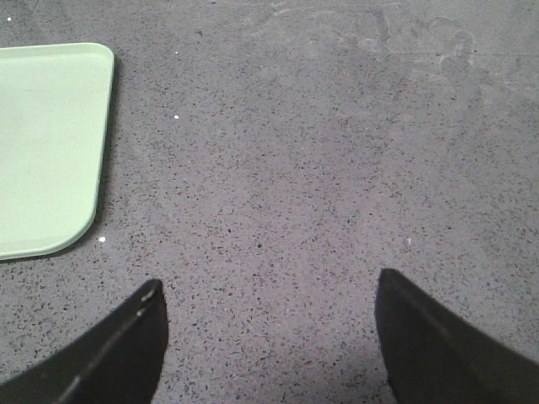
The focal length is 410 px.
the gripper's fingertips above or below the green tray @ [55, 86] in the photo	below
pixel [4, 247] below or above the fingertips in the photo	above
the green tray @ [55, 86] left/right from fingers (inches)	8.7 to the left
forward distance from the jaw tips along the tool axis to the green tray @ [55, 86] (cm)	33.9
